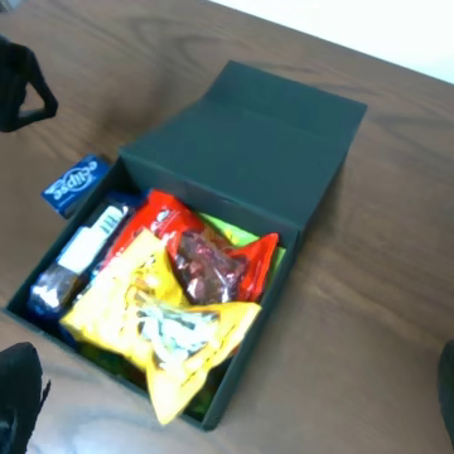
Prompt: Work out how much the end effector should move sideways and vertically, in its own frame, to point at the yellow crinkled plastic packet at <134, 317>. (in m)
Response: It's 0.085 meters to the left and 0.142 meters down in the gripper's frame.

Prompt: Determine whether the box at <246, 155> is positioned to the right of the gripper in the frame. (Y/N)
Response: Y.

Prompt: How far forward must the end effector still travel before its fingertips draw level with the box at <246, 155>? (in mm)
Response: That'd be 370 millimeters.

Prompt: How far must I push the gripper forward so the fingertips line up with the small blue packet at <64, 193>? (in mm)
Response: Approx. 358 millimeters.

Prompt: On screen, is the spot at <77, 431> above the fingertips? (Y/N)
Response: N.

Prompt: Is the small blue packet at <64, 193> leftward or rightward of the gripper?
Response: The answer is left.

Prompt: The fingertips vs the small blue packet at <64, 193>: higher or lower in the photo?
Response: In the photo, the fingertips appear lower than the small blue packet at <64, 193>.

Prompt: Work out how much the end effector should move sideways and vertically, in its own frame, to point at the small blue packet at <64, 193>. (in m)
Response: In the tool frame, pointing the fingers straight at the small blue packet at <64, 193> calls for a shift of 0.192 meters to the left and 0.087 meters down.

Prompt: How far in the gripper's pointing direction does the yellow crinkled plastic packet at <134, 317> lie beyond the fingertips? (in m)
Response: Around 0.208 meters to go.

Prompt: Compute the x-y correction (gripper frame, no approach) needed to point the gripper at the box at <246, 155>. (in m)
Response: To line the gripper up with the box at <246, 155> in its own frame, it should move 0.012 meters to the right and 0.047 meters down.

